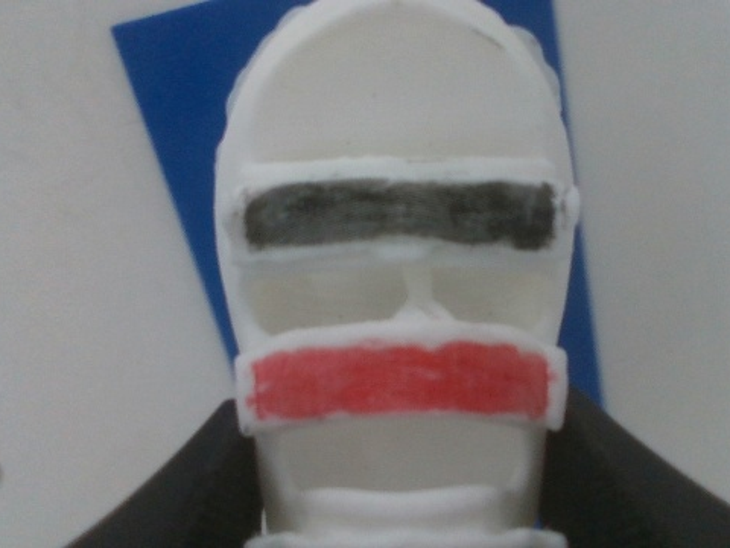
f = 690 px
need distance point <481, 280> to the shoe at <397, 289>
~1.2 centimetres
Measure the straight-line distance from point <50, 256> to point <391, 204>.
~12.2 centimetres
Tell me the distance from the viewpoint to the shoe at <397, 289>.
~9.1 centimetres
